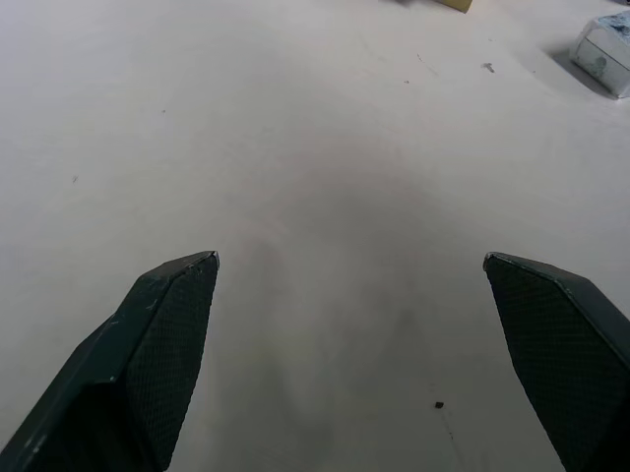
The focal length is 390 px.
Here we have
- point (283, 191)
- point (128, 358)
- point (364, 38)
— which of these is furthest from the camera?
point (364, 38)

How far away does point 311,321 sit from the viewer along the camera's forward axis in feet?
0.370

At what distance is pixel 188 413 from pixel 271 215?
0.066 meters

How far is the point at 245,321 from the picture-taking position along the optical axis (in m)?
0.110

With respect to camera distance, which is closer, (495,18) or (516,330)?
(516,330)

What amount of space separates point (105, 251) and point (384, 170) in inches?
3.98

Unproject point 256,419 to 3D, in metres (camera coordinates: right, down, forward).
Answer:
(-0.014, 0.045, 0.095)

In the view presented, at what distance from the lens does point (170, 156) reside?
14.2 centimetres

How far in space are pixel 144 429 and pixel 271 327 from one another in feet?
0.169

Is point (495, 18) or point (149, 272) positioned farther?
point (495, 18)

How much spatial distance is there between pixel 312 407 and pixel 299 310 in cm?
2.7

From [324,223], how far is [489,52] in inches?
6.07

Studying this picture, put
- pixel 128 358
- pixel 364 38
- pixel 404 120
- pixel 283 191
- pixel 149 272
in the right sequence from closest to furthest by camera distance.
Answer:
pixel 128 358 → pixel 149 272 → pixel 283 191 → pixel 404 120 → pixel 364 38

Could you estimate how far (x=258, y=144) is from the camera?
15.1cm

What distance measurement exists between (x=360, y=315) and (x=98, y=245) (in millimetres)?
83

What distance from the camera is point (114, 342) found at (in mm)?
60

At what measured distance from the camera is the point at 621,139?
0.592ft

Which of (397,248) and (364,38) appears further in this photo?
(364,38)

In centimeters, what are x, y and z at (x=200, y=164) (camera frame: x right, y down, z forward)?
(-4.2, -2.7, 14.2)

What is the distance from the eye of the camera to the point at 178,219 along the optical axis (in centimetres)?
12.8

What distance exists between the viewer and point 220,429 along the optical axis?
9.2 cm

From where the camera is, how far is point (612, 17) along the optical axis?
0.199m

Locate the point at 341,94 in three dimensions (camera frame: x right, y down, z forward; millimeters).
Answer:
(12, -64, 174)
